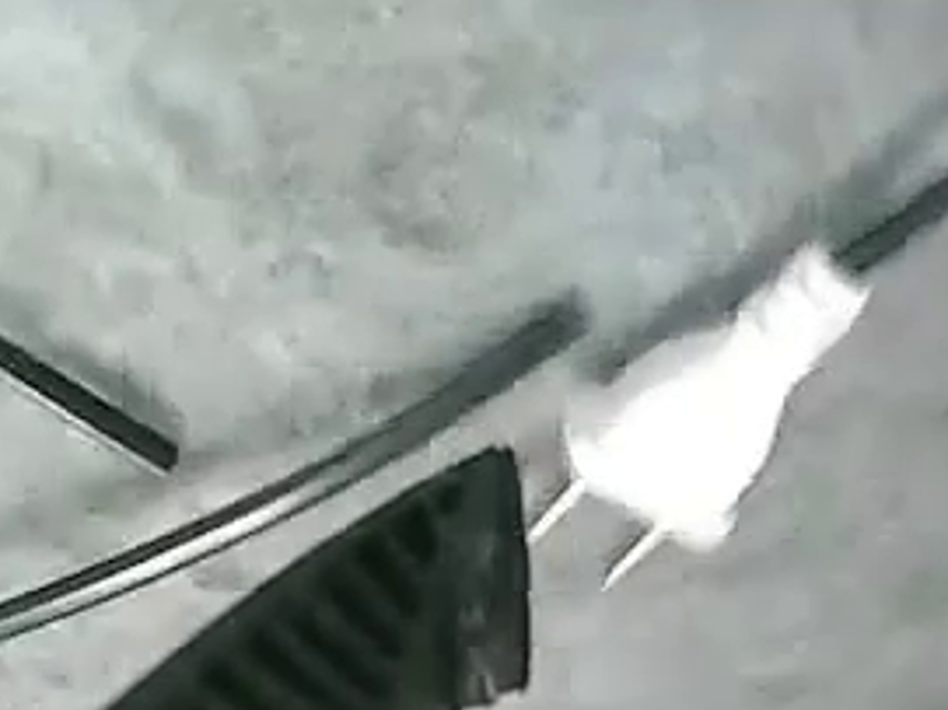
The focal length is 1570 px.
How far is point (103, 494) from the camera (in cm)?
20.7
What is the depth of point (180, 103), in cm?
17.7
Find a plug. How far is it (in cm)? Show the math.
Pixel: (669, 445)
Edge pixels: (630, 368), (768, 450)
Size in pixels = sqrt((768 - 630)**2 + (450 - 368)**2) = 161 px
Physical size ~ 2.1 cm
Depth = focal length * physical size / size in pixels = 1570 * 2.1 / 161 = 20.5 cm
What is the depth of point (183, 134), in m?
0.179
